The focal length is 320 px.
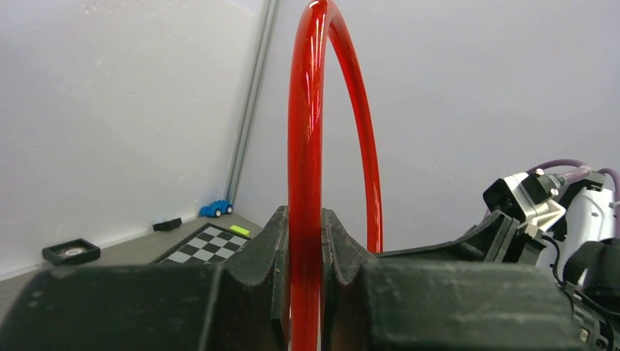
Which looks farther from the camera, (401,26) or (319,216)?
(401,26)

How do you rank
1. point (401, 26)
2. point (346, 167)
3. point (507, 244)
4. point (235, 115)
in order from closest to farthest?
1. point (507, 244)
2. point (401, 26)
3. point (346, 167)
4. point (235, 115)

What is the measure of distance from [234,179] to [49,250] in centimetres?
50.5

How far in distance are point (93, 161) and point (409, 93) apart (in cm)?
69.3

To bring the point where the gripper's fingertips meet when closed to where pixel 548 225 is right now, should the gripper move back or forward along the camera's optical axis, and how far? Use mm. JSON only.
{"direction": "forward", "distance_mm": 83}

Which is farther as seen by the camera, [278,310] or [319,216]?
[319,216]

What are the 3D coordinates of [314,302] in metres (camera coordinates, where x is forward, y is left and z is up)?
(0.119, -0.002, -0.048)

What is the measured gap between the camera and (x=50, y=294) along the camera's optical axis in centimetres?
3.3

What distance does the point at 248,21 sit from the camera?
2.772ft

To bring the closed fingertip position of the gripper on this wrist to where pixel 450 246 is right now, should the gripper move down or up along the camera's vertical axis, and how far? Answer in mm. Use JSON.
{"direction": "down", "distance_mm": 32}

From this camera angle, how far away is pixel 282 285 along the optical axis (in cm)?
9.2

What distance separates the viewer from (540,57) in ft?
2.02

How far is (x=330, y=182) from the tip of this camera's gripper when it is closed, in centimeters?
72.1

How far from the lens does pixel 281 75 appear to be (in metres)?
0.90

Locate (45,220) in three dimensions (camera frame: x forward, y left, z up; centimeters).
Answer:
(57.8, 48.9, -8.2)

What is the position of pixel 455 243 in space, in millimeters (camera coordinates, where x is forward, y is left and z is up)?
(226, -105, -48)

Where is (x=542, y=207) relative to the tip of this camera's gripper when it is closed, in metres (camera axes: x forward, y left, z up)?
(0.097, -0.186, -0.006)

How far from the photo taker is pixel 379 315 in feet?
0.11

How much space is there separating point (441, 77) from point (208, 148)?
2.040ft

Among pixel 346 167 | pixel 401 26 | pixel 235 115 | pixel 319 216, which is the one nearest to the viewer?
pixel 319 216

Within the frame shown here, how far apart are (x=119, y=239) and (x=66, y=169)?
20.8cm

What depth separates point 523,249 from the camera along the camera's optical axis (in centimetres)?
21.8

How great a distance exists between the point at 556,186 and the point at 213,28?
758 millimetres

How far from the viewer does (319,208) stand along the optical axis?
11.5 cm

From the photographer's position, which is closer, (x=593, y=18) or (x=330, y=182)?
(x=593, y=18)

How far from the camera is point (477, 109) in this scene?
2.230 ft

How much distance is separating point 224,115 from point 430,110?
1.785ft
